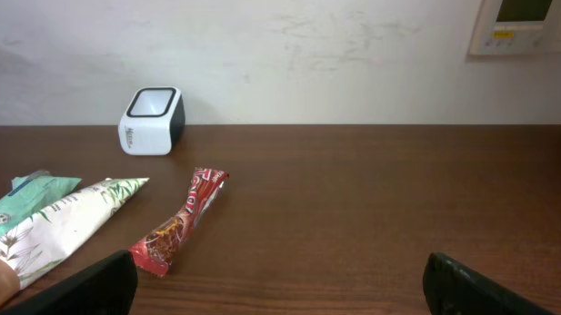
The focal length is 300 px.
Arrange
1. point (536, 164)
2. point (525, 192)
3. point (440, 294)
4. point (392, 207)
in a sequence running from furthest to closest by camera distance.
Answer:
point (536, 164), point (525, 192), point (392, 207), point (440, 294)

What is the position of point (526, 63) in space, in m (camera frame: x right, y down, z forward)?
(0.476, -0.181, 0.570)

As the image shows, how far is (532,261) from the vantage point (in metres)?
0.31

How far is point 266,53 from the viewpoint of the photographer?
572 millimetres

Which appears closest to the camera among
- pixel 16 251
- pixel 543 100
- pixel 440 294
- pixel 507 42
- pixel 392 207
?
pixel 440 294

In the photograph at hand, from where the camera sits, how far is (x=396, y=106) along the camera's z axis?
61.9cm

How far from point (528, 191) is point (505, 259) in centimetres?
16.6

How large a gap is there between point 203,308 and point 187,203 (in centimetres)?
13.2

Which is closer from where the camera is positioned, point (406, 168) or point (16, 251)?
point (16, 251)

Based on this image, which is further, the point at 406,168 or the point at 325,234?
the point at 406,168

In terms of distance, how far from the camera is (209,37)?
0.56 m

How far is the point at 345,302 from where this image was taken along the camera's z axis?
0.27 m

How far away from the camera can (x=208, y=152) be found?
538mm

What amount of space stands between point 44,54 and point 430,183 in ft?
2.47

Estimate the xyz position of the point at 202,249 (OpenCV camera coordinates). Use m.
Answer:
(-0.089, 0.104, 0.333)

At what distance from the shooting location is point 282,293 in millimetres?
283

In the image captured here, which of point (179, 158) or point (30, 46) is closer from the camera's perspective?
point (179, 158)

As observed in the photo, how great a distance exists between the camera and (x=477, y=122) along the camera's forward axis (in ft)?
2.08

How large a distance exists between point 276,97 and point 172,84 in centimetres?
21.7

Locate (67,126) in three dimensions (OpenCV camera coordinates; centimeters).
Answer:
(-47.3, -6.9, 64.6)

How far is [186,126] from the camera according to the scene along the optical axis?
0.64m

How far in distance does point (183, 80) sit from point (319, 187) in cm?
36.6

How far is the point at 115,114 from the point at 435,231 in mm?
647
